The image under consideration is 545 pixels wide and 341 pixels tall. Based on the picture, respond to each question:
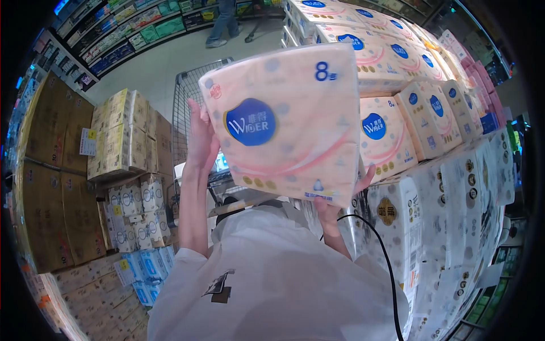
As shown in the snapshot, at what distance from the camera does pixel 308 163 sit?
25.9cm

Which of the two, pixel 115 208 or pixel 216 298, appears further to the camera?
pixel 115 208

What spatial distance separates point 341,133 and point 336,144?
0.018 m

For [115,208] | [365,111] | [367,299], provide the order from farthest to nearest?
[115,208] > [365,111] > [367,299]

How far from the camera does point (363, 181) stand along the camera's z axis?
0.953 feet

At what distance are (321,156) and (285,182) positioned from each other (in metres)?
0.090

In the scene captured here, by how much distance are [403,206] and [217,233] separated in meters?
0.562

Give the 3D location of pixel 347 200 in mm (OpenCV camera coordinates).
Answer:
(125, 44, 255)

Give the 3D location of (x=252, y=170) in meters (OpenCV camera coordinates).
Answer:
(-0.031, -0.004, 0.331)

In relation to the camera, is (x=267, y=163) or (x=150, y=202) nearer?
(x=267, y=163)

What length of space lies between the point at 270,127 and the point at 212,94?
0.118m

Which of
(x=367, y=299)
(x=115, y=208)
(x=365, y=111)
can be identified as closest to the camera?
(x=367, y=299)

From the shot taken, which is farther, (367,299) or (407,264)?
(407,264)

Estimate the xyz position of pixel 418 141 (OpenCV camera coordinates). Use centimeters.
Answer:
(49.5, -10.2, 41.4)

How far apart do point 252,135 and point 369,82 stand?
393 millimetres

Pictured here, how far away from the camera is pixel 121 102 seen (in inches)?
22.07

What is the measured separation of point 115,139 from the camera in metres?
0.543

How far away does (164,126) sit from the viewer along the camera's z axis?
1.041 m

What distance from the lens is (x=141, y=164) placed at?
2.263 ft

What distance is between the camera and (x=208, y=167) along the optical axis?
0.329m

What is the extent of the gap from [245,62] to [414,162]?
1.851 ft

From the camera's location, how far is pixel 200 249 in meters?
0.360

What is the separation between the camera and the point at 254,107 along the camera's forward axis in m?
0.246
